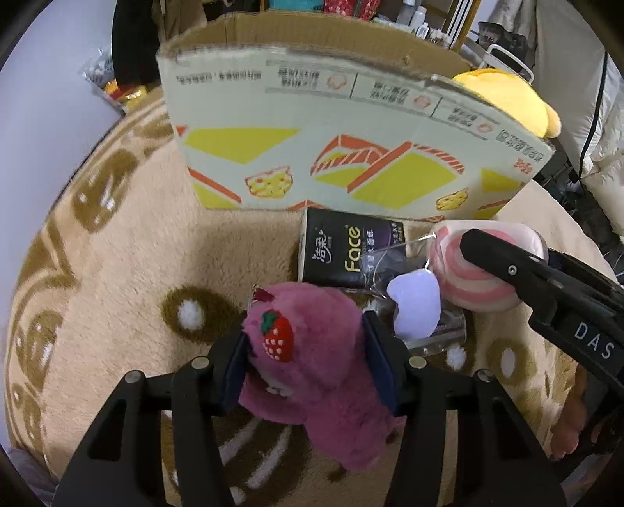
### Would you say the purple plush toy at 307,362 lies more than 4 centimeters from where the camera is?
Yes.

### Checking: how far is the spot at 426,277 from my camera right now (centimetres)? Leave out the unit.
11.2

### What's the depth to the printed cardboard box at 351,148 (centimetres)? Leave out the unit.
11.2

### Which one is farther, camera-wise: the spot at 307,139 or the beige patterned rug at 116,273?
beige patterned rug at 116,273

